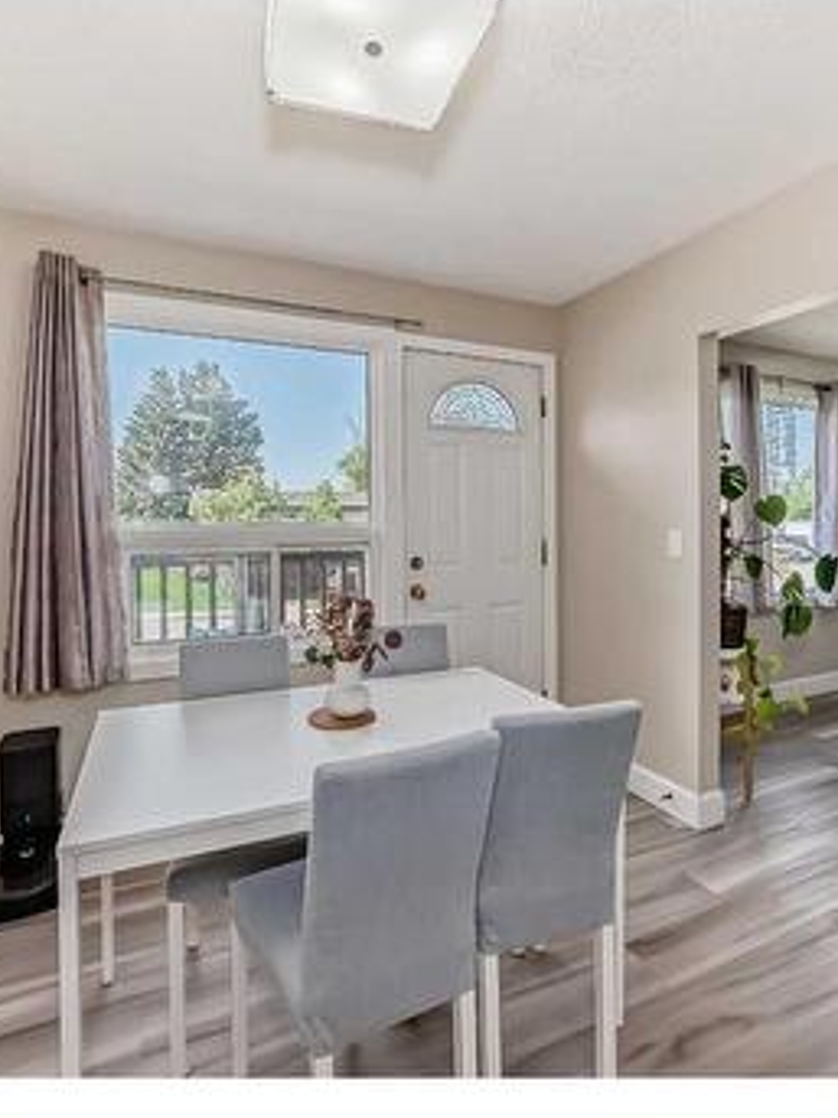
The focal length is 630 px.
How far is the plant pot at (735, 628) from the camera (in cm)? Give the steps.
Endpoints: (730, 601), (730, 649)
True size ≈ 23.7 cm
Size in pixels = 649 - 601 = 48 px
Depth = focal length × true size / size in pixels = 630 × 23.7 / 48 = 311.1 cm
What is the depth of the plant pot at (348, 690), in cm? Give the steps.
Endpoints: (348, 661), (348, 727)
True size ≈ 17.8 cm
Size in pixels = 727 - 661 = 66 px
Depth = focal length × true size / size in pixels = 630 × 17.8 / 66 = 169.9 cm
